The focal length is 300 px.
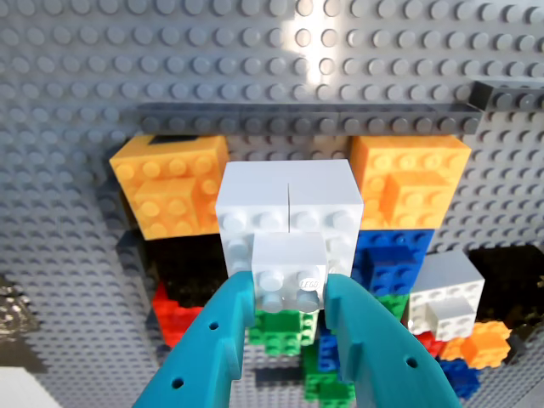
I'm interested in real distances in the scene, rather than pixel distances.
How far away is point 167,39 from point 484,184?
0.124 metres

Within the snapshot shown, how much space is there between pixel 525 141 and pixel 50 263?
7.77 inches

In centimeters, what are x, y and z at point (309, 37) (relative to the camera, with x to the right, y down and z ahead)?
(0.9, -4.7, 8.4)

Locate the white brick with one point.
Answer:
(289, 272)

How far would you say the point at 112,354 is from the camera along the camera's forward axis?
0.173 meters

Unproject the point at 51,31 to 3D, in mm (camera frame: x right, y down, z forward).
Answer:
(-63, -48, 81)

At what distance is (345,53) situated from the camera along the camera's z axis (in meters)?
0.088

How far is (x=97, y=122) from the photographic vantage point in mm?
96

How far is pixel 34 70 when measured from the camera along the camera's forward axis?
8.7cm

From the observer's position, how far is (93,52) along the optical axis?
0.279 feet

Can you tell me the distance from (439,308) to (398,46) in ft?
0.331

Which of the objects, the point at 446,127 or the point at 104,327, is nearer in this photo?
the point at 446,127

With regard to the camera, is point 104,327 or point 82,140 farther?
point 104,327

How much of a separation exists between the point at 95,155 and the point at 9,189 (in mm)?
38

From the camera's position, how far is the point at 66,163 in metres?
0.104

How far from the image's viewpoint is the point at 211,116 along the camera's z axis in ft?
0.286

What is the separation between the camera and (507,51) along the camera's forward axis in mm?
90
